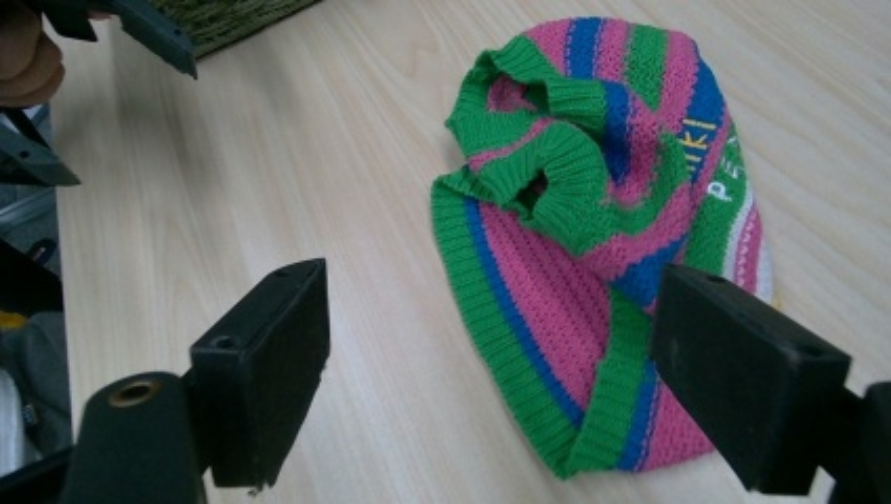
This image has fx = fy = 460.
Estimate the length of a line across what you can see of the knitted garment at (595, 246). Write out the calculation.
Actual size ≈ 13.1 cm
Edges: (453, 285), (753, 204)
Apparent size = √((753 − 453)² + (285 − 204)²) = 311 px
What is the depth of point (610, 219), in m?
0.165
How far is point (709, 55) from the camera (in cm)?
24.1
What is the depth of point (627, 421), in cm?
16.9
